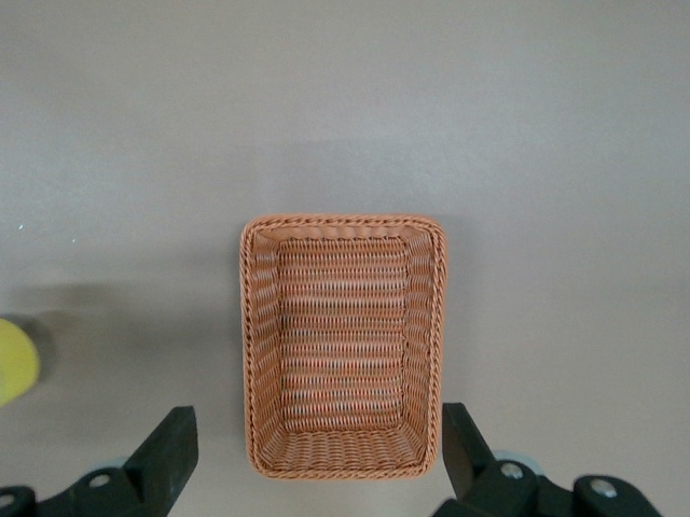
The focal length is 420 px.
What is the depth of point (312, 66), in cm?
51.9
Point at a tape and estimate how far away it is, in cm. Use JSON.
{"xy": [16, 361], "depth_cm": 51.9}
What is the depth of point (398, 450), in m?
0.56
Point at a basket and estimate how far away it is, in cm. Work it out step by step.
Position in the image: (343, 345)
Edges: (343, 215), (343, 478)
Span in pixels = 478 - 215 = 263 px
Actual span ≈ 33.7 cm
Depth = focal length × actual span / span in pixels = 420 × 33.7 / 263 = 53.8 cm
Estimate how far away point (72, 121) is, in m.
0.53
